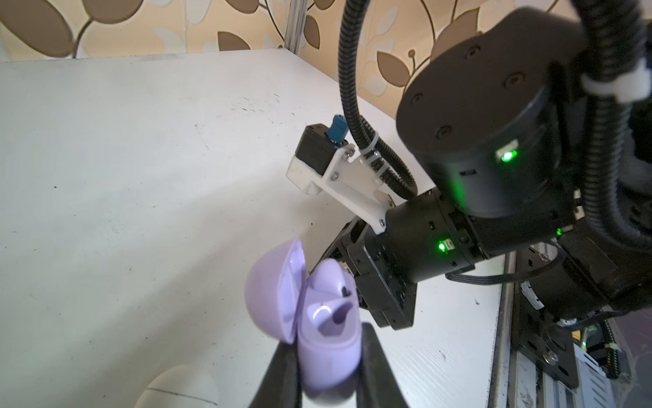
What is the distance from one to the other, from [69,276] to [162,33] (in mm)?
489

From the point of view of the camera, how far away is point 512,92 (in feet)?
0.267

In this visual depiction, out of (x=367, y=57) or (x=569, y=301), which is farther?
(x=367, y=57)

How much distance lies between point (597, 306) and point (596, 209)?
27.4 centimetres

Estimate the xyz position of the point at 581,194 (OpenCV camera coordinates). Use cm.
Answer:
(10.4, -0.4, 9.6)

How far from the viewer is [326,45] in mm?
706

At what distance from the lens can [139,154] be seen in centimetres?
30.6

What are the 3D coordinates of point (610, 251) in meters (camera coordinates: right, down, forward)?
(0.289, 0.045, 0.240)

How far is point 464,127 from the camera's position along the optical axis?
8.9cm

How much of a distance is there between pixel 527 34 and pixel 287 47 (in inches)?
31.30

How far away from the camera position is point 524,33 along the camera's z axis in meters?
0.087

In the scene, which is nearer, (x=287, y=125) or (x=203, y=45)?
(x=287, y=125)

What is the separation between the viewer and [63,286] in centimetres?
19.9

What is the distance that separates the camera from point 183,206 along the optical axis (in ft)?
0.906

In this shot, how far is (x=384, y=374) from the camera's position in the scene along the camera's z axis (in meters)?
0.069

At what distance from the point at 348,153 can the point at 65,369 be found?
24.1 cm

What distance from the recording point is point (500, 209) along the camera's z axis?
0.356 ft

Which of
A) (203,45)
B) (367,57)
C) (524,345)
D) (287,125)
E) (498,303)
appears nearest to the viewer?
(524,345)

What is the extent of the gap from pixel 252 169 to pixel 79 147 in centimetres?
19.4

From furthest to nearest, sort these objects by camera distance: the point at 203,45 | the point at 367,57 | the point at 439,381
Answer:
the point at 367,57
the point at 203,45
the point at 439,381

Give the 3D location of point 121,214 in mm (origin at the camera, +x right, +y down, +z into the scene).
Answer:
(-207, 10, 250)

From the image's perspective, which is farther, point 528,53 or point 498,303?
point 498,303

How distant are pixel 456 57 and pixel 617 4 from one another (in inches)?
1.97
